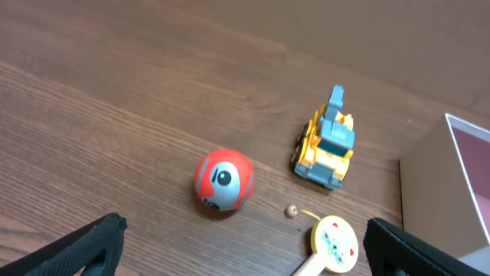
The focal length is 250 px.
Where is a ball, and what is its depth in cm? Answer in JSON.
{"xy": [225, 179], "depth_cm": 21.6}
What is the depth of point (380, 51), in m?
0.533
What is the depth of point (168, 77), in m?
0.389
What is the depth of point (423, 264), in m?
0.065
